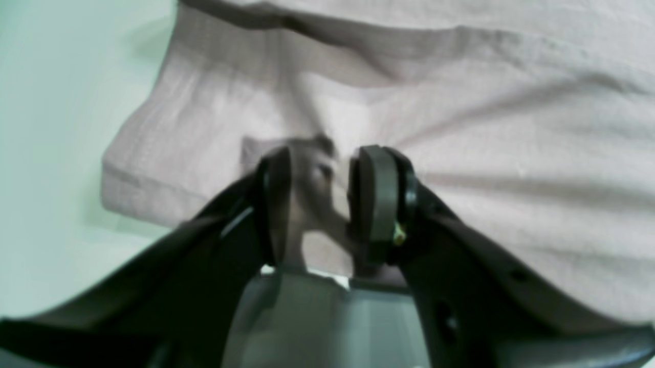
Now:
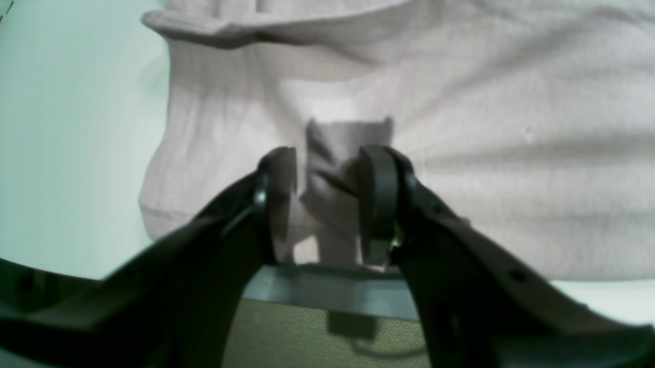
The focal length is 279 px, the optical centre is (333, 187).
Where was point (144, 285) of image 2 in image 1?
on the gripper
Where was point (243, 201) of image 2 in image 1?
on the gripper
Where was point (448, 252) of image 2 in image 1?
on the gripper
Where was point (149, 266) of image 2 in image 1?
on the gripper
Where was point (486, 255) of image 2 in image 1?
on the gripper
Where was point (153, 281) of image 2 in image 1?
on the gripper
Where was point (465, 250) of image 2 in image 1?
on the gripper
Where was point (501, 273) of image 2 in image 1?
on the gripper
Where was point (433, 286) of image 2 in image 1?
on the gripper
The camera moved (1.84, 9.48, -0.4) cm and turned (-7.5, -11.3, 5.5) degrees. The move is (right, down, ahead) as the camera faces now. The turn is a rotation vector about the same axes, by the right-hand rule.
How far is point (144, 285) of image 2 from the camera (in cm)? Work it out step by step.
Same point in image 1: it moves with the camera, so can't triangulate
Estimated depth: about 5.2 cm
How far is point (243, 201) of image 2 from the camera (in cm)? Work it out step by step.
Same point in image 1: it moves with the camera, so can't triangulate
Estimated depth: about 8.5 cm
